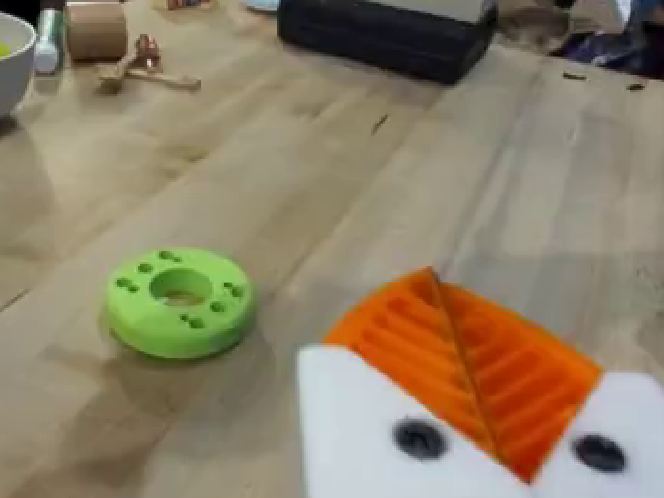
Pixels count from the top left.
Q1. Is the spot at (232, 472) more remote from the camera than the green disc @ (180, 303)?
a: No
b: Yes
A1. a

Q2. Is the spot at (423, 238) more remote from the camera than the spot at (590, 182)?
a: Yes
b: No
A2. b

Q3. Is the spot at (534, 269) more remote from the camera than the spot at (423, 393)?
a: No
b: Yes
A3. b

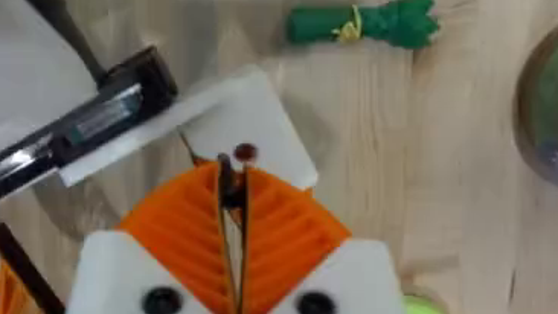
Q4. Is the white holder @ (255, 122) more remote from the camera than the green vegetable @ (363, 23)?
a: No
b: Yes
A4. a

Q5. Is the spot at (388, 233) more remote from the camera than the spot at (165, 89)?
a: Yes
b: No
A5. a

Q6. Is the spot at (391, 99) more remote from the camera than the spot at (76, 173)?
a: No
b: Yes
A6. b

